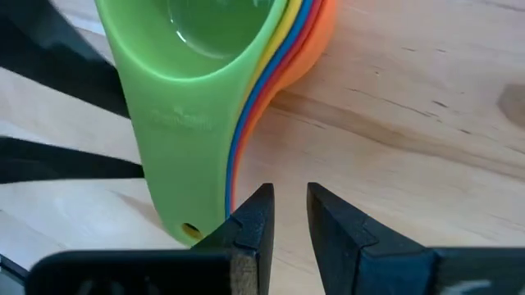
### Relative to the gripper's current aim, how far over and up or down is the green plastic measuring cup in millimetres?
Move the gripper 45 mm left and 58 mm up.

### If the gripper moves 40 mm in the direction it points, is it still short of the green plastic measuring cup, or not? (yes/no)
no

